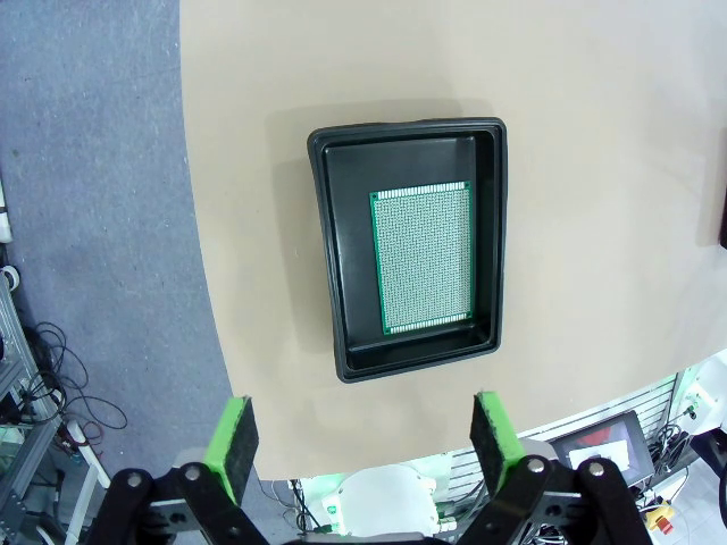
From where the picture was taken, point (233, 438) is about 12 cm away.
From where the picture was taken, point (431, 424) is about 39 cm away.
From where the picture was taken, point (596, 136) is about 31 cm away.
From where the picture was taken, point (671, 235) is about 37 cm away.
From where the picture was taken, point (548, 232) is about 34 cm away.
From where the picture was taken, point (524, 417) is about 42 cm away.
